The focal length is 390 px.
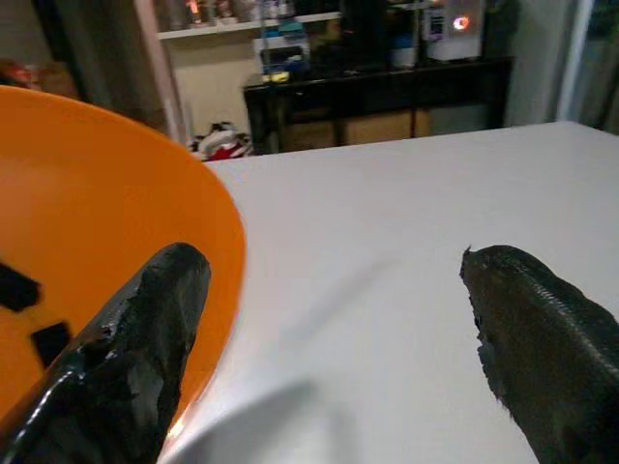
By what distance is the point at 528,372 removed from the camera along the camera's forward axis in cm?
7.4

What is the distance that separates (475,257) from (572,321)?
26 millimetres

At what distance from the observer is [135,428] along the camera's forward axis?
0.065 metres

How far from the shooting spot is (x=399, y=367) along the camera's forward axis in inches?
10.62

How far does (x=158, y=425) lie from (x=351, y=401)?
202 millimetres

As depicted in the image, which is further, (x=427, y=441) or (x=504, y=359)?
(x=427, y=441)

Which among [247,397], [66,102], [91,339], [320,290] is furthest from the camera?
[320,290]

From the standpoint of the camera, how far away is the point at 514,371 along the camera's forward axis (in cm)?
7.9

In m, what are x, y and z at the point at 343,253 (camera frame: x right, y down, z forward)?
(0.038, 0.027, 0.415)

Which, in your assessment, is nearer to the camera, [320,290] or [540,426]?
[540,426]

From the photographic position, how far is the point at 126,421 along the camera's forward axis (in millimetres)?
64

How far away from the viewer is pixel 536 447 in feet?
0.253

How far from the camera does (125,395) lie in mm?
63

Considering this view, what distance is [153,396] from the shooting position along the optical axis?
69 mm

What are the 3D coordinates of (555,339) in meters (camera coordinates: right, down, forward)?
(0.042, 0.019, 0.066)

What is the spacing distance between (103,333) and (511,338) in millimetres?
75

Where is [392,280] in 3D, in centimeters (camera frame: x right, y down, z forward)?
(7.8, 4.9, 36.3)

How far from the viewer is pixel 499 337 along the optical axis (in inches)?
3.27

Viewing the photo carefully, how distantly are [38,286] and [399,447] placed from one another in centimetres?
20.2

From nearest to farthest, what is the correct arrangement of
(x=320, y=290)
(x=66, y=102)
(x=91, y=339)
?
1. (x=91, y=339)
2. (x=66, y=102)
3. (x=320, y=290)

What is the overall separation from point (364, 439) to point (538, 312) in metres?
0.187

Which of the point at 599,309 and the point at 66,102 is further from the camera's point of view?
the point at 66,102
